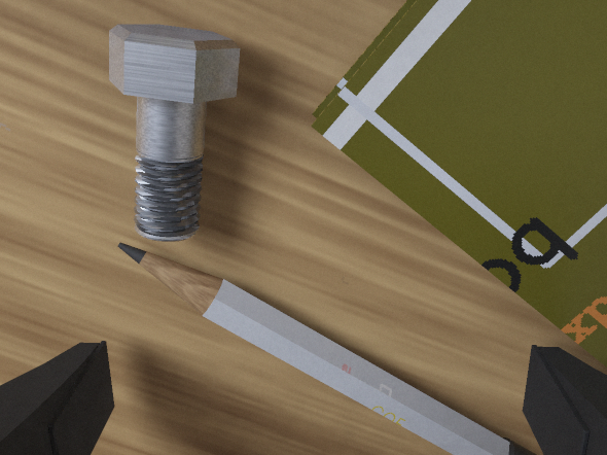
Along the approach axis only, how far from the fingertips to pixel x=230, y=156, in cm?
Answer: 0.6 cm
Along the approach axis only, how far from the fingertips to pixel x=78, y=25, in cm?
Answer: 0.6 cm
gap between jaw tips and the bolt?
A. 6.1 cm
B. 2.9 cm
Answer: A. 6.1 cm
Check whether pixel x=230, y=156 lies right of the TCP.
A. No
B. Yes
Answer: A. No
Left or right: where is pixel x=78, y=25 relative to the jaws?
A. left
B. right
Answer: A. left
